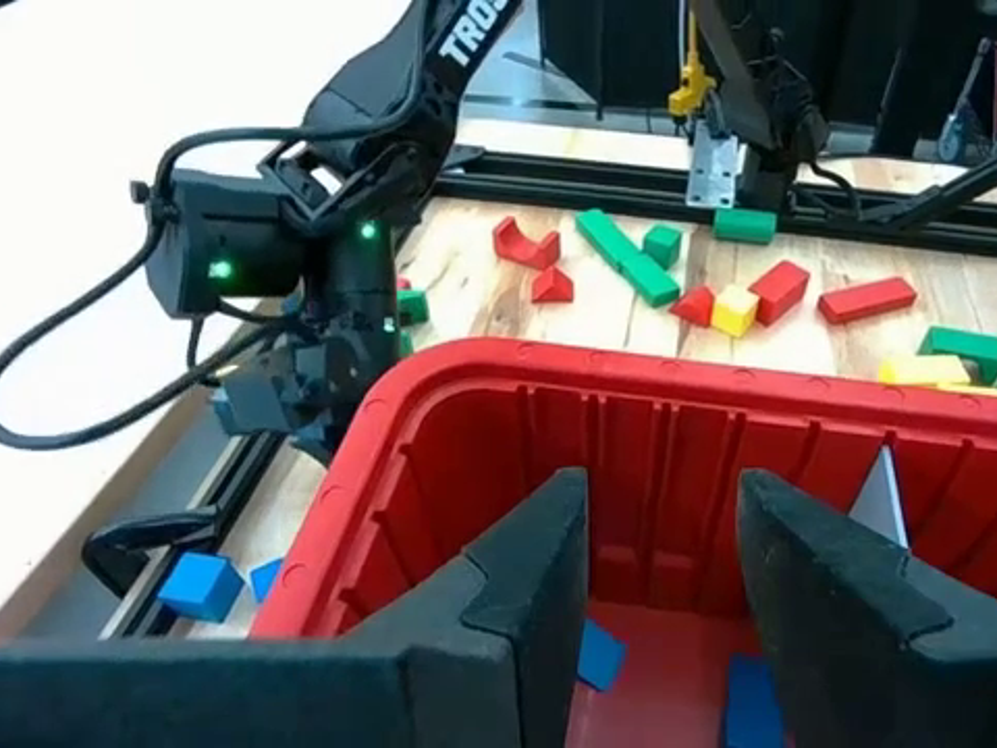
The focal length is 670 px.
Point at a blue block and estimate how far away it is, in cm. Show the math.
Pixel: (202, 589)
Edges: (174, 570), (233, 604)
Span in pixels = √((233 - 174)² + (604 - 570)²) = 68 px
Real span ≈ 4.1 cm
Distance from the camera = focal length · real span / span in pixels = 670 · 4.1 / 68 = 40.4 cm
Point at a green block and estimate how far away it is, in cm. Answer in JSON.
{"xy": [977, 345], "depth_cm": 56.1}
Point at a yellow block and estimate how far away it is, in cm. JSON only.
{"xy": [736, 302], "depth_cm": 59.1}
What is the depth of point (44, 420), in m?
0.473
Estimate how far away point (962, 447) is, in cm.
28.6
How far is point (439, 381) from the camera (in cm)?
29.7
